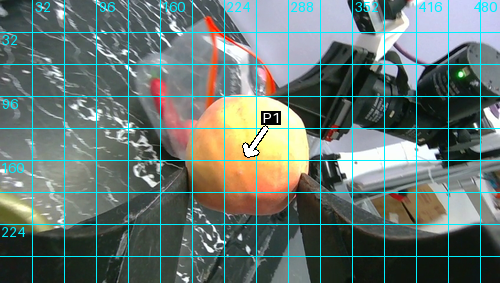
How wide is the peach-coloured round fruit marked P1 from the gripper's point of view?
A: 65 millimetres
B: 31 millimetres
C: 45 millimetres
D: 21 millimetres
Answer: A
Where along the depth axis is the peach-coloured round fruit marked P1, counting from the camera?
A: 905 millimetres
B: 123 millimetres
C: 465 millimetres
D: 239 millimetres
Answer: B
